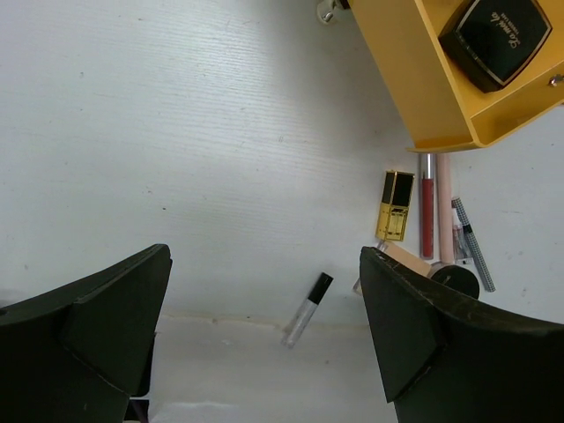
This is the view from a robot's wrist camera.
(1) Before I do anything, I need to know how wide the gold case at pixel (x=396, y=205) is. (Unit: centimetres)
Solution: 3.0 centimetres
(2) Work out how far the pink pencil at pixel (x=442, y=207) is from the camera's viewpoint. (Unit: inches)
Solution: 15.3 inches
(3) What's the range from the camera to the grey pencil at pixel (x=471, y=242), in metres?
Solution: 0.403 metres
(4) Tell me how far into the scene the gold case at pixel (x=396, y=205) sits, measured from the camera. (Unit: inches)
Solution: 14.4 inches
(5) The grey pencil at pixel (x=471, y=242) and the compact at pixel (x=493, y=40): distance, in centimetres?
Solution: 23.2 centimetres
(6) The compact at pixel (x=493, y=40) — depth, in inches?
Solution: 9.9 inches
